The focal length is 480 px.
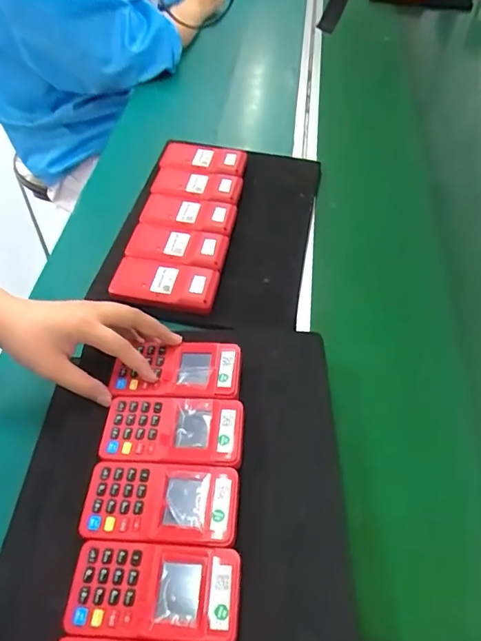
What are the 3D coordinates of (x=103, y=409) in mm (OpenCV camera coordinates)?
(-128, 83, 449)

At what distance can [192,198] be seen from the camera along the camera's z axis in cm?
67.3

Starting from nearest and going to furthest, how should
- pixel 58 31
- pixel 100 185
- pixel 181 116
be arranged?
pixel 58 31 → pixel 181 116 → pixel 100 185

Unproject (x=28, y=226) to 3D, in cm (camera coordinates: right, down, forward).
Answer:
(-114.0, -50.6, 257.3)

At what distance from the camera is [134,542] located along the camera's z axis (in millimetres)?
366

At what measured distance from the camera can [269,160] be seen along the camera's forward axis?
0.785m

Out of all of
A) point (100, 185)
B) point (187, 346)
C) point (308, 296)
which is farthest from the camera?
point (100, 185)

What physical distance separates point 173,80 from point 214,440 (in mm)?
786

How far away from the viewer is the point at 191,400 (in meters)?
0.439

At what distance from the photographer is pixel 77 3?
79.7cm

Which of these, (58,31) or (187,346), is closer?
(187,346)

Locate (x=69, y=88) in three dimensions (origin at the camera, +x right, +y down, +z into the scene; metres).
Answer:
(-0.324, -0.439, 0.905)

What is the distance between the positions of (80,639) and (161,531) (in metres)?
0.086

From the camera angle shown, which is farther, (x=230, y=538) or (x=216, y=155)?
(x=216, y=155)

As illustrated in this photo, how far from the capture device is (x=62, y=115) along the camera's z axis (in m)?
0.967

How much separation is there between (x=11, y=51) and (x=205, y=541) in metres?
0.858

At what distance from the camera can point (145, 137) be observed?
39.27 inches

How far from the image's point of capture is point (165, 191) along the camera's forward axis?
68.9 centimetres

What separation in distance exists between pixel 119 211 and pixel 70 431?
69.9 cm

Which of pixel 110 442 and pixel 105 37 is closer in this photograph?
pixel 110 442

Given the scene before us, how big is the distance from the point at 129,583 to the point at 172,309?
29.3cm

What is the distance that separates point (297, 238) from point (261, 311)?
0.132 m

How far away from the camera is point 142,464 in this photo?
0.405 metres
